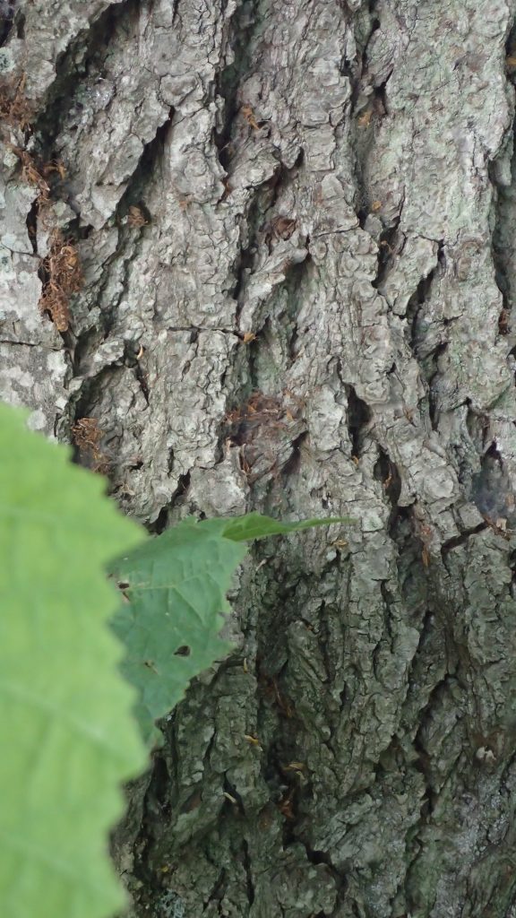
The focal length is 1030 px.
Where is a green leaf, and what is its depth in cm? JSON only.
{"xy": [181, 605], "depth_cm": 34.0}
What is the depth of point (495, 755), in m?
0.464
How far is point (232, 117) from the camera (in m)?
0.478
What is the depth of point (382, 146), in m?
0.481
